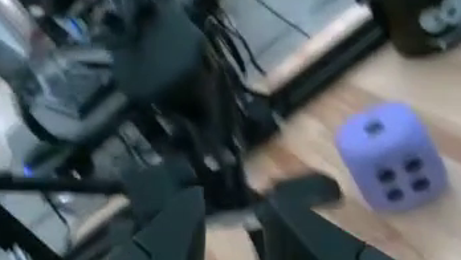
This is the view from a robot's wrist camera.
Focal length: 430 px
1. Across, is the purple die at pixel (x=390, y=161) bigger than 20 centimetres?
No
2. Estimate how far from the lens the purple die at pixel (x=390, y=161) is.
15.5 inches
